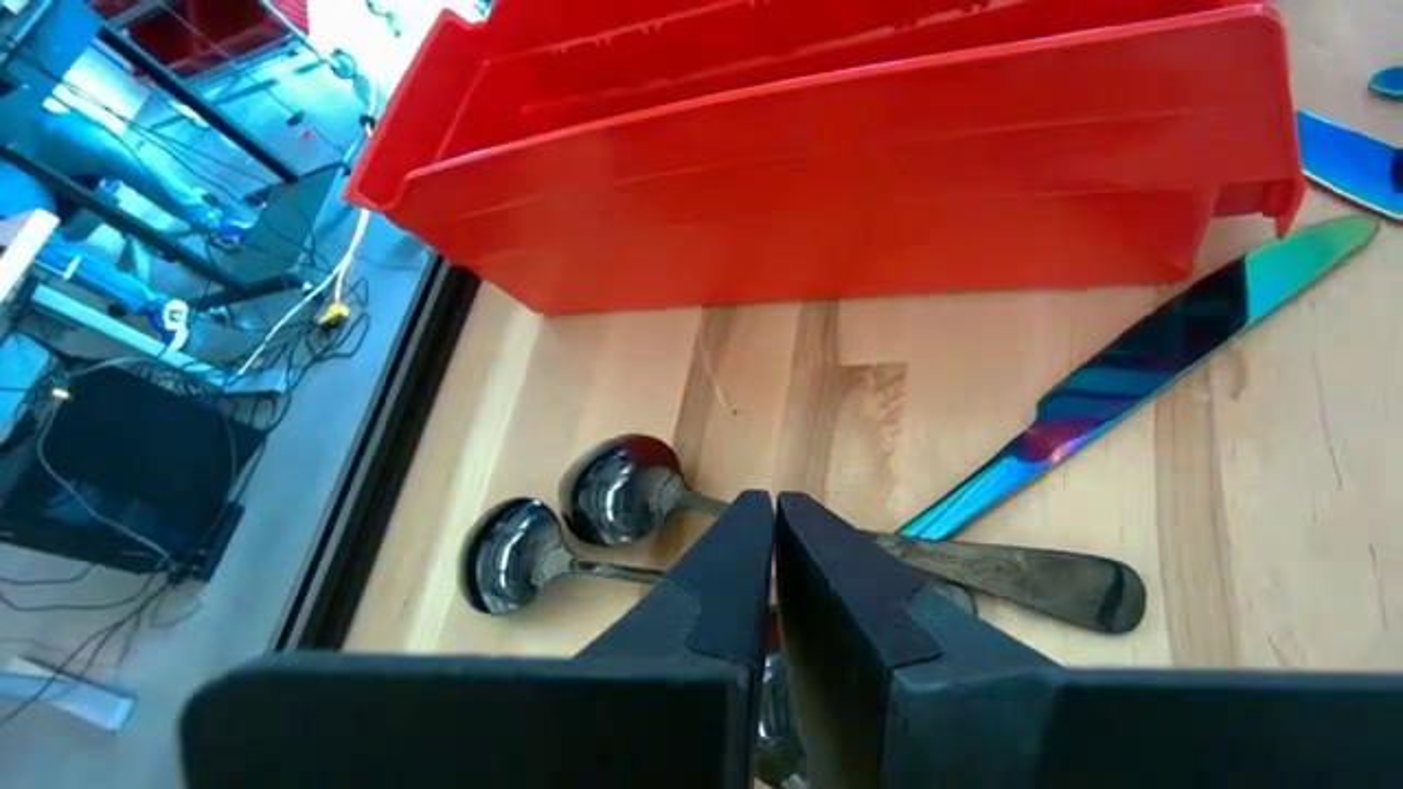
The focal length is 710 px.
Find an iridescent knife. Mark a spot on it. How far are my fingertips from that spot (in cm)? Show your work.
Where the fingertips would meet: at (774, 526), depth ~ 11.0 cm
Iridescent knife: at (1235, 296), depth ~ 21.0 cm
Ahead = object depth - fingertip depth = 21.0 - 11.0 = 10.0 cm
Right of the fingertips ~ 14.7 cm
Down from the fingertips ~ -5.1 cm
Straight-line distance = sqrt(ahead**2 + right**2 + down**2) = sqrt(10.0**2 + 14.7**2 + (-5.1)**2) = 18.5 cm
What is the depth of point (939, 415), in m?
0.23
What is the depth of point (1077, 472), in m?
0.21
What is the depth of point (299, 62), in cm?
315.2
